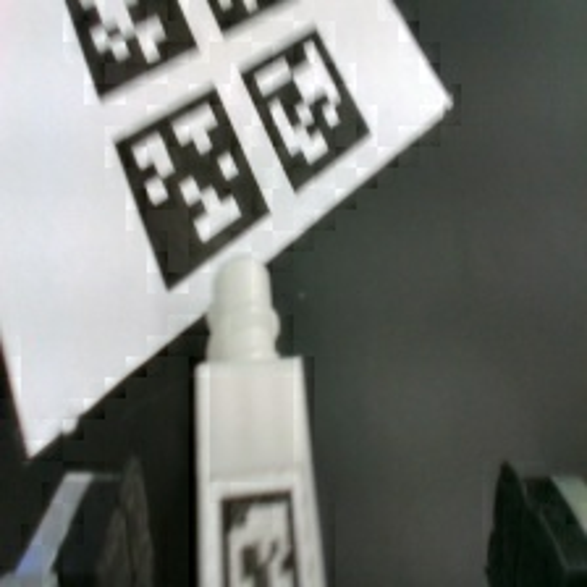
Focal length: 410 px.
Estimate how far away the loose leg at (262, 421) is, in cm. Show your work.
True size ≈ 3.1 cm
Endpoints: (194, 423), (307, 421)
Apparent size = √((307 - 194)² + (423 - 421)²) = 113 px
Distance = focal length × true size / apparent size = 410 × 3.1 / 113 = 11.2 cm
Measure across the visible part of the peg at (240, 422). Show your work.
True size ≈ 2.9 cm
Endpoints: (196, 423), (304, 421)
Apparent size = √((304 - 196)² + (423 - 421)²) = 108 px
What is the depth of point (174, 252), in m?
0.162
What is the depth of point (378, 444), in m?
0.152
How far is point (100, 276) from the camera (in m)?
0.153
